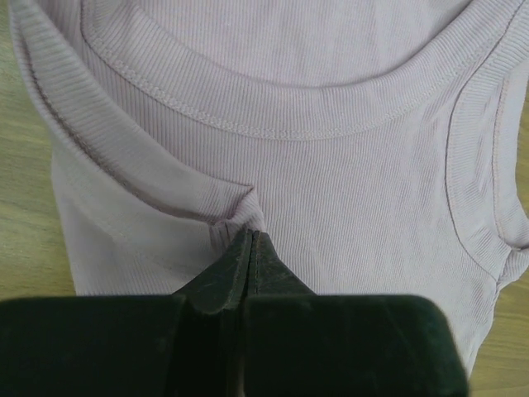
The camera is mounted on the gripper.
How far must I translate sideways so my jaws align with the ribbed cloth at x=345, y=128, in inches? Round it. 2in to the right to line up with the ribbed cloth at x=345, y=128.
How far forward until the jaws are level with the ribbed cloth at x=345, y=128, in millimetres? Roughly 54mm ahead of the tips.
